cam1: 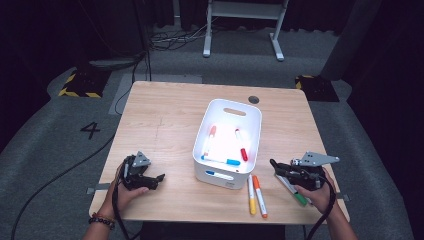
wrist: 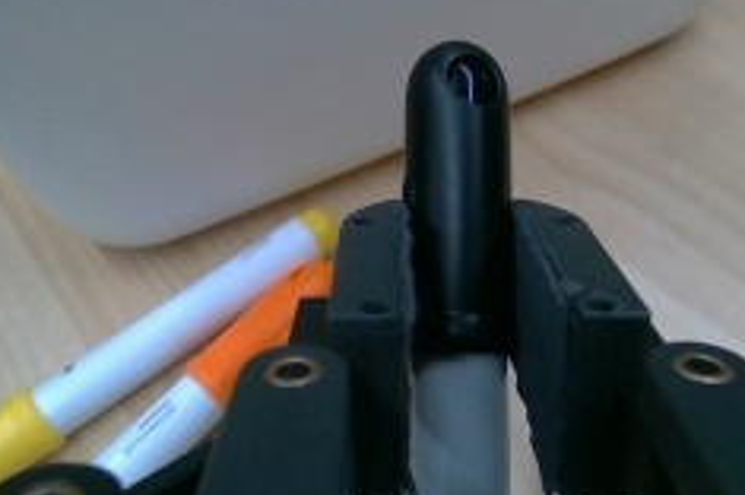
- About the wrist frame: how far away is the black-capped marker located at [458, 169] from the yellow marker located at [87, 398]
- About 12.2 centimeters
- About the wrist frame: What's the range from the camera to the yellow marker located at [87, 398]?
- About 17.0 centimeters
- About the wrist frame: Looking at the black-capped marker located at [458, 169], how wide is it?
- About 1.6 centimeters
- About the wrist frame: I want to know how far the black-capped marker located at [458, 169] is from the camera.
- About 10.2 centimeters
